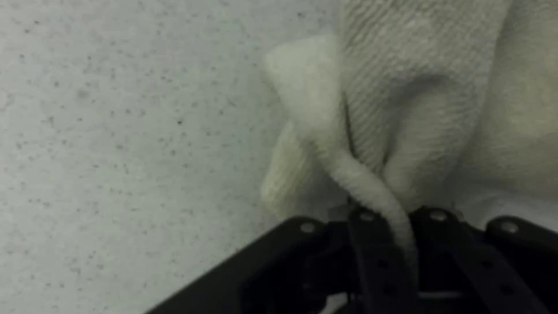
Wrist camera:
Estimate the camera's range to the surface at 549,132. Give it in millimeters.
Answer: 150 mm
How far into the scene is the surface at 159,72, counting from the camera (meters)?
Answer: 0.161 m
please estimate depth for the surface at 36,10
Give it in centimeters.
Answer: 15.1 cm
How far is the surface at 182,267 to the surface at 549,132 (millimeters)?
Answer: 167 mm
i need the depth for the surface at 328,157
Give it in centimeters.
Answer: 13.7 cm
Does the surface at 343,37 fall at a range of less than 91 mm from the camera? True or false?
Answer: false
